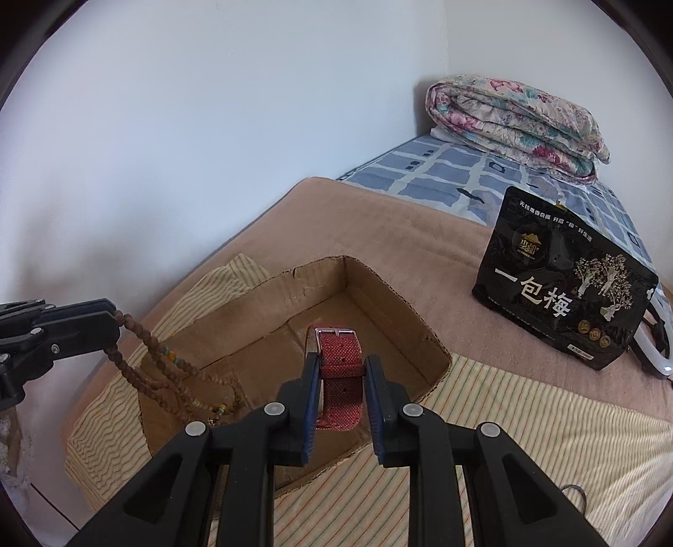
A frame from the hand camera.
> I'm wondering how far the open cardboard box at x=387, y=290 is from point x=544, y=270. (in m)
0.186 m.
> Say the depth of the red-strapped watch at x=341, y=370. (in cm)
11.0 cm.
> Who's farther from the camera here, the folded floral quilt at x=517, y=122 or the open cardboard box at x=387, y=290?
The folded floral quilt.
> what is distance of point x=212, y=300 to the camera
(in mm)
329 mm.
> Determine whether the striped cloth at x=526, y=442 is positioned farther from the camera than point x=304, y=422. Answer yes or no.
Yes.
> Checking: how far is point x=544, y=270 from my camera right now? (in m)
0.221 m.
